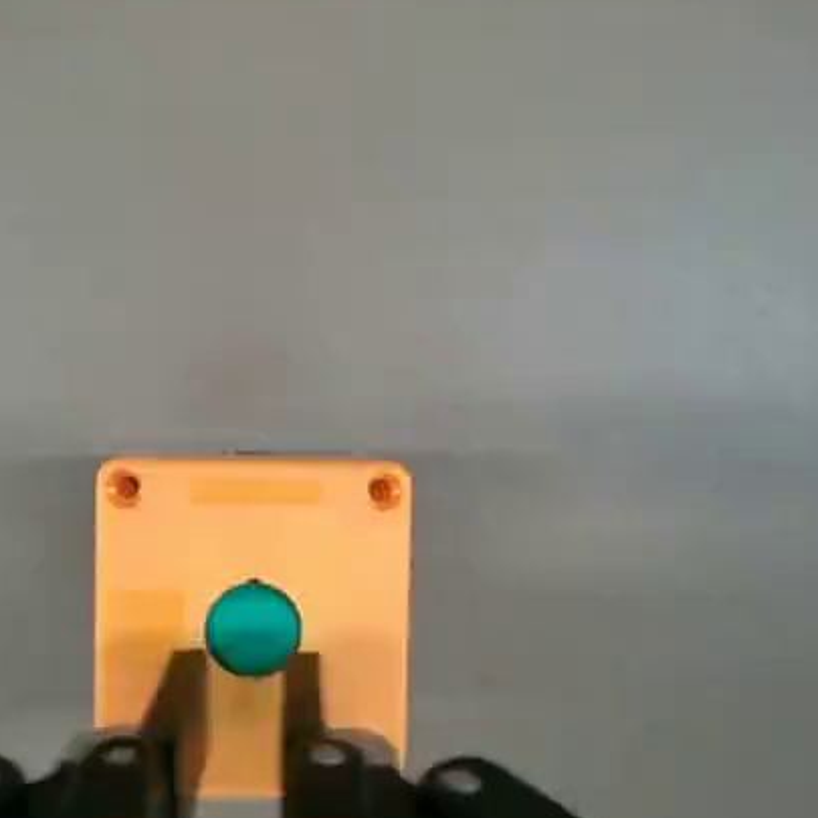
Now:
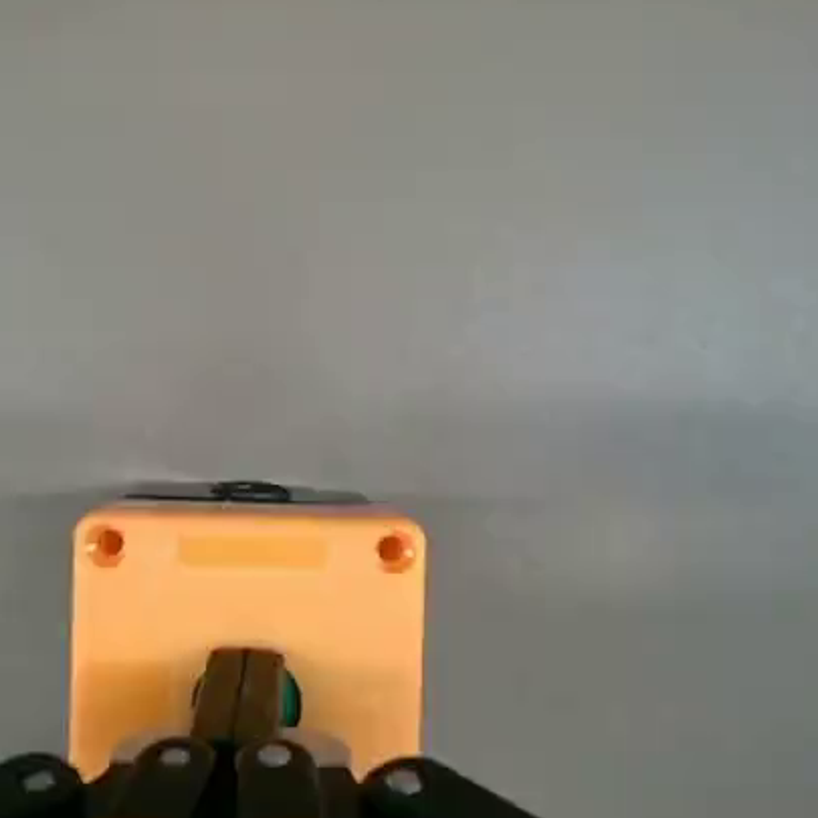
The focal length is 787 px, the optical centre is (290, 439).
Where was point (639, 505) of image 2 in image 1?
[610, 469]
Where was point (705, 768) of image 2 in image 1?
[676, 713]
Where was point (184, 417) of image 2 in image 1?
[187, 391]
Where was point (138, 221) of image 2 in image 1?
[142, 211]
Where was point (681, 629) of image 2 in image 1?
[651, 583]
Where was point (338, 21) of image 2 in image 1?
[323, 23]
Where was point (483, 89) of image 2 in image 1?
[459, 84]
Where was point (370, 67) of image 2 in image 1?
[354, 65]
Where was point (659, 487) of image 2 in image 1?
[629, 452]
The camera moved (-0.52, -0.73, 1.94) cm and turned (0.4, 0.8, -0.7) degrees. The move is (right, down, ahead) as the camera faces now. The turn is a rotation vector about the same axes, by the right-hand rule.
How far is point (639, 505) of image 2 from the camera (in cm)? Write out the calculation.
In image 1: (610, 469)
Lens distortion: small
Without the rotation = (610, 469) rotated by (-0.4, -0.8, 0.7) degrees = (597, 478)
Shift in x = 597 − 639 = -42 px
Pixels from centre = 597 − 290 = 307 px
Depth = (focal length × move right − pixels from centre × move ahead) / shift = (787 × (-0.52) − 307 × 1.94) / (-42) = (-409.24 − 595.58) / (-42) = -1004.82 / (-42) = 23.9 cm
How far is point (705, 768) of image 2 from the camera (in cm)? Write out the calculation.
In image 1: (676, 713)
Lens distortion: small
Without the rotation = (676, 713) rotated by (-0.4, -0.8, 0.7) degrees = (660, 722)
Shift in y = 722 − 768 = -46 px
Pixels from centre = 722 − 439 = 283 px
Depth = (focal length × move down − pixels from centre × move ahead) / shift = (787 × (-0.73) − 283 × 1.94) / (-46) = (-574.51 − 549.02) / (-46) = -1123.53 / (-46) = 24.4 cm
